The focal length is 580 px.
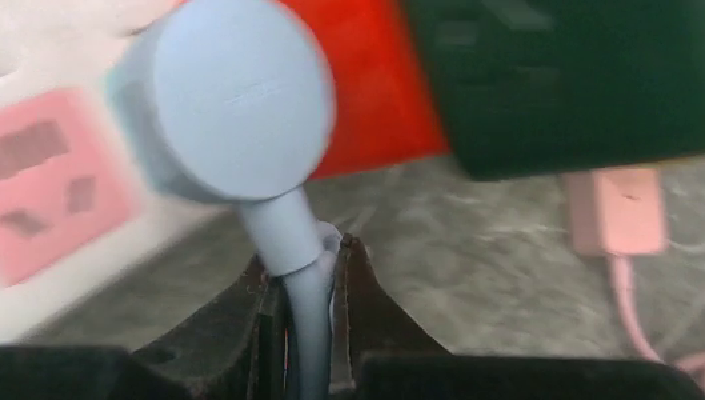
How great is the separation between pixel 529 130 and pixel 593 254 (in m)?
0.22

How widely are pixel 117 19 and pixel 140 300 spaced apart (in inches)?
4.97

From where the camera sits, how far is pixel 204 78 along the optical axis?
0.305 feet

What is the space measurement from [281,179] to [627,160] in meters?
0.07

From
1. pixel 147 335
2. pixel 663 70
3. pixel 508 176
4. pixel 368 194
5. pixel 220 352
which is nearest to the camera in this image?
pixel 220 352

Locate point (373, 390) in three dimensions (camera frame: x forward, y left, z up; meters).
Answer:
(0.041, -0.001, -0.013)

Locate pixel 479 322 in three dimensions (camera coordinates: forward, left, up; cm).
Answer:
(29.1, -6.3, -6.0)

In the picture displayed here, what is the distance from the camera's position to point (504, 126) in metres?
0.12

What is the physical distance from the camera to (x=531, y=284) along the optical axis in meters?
0.31

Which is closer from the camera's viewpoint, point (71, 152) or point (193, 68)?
point (193, 68)

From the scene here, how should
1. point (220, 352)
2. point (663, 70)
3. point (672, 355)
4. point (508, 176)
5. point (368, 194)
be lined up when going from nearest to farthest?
point (220, 352) → point (663, 70) → point (508, 176) → point (368, 194) → point (672, 355)

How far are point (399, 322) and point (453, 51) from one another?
57 mm

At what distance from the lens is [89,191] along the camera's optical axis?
0.13 m

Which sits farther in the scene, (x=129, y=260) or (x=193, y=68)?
(x=129, y=260)

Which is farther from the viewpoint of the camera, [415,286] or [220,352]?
[415,286]

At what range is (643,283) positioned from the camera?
337mm

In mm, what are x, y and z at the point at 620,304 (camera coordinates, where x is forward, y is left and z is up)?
(315, -144, -56)

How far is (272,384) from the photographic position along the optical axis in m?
0.10

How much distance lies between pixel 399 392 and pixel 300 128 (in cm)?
7.0

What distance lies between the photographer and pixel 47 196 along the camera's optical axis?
0.404 feet

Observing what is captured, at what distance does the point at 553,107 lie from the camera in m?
0.11

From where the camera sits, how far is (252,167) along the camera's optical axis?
9.7cm
